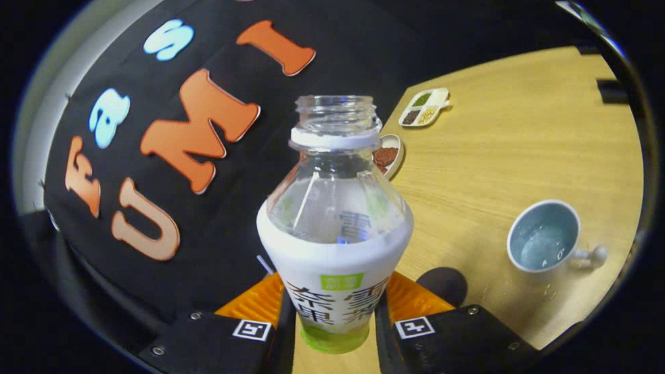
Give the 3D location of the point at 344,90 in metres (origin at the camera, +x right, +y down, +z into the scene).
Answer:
(0.043, -0.390, 0.718)

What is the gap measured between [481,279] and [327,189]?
276mm

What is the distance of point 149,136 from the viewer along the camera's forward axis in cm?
52.4

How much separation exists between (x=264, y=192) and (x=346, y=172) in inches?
24.86

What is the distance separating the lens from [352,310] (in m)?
0.09

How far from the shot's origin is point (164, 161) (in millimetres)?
551

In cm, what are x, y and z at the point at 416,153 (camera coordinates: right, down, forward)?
(20.9, -9.5, 51.8)

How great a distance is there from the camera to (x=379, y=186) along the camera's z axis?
81 mm

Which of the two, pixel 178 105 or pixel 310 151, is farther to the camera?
pixel 178 105

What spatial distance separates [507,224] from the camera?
0.23 m

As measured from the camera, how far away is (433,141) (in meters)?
0.49

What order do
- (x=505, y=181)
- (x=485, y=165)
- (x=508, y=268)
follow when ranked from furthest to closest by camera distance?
(x=485, y=165) → (x=505, y=181) → (x=508, y=268)

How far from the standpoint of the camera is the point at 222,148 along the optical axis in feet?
2.01

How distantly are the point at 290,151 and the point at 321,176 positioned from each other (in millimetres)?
630

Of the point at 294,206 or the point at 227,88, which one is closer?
the point at 294,206

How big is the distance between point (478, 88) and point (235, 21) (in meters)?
0.89

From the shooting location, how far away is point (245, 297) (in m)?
0.10

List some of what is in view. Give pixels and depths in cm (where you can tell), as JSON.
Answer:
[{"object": "cup", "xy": [543, 237]}, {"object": "open bottle", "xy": [335, 227], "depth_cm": 7.1}, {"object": "table", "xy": [504, 146], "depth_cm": 29.9}]
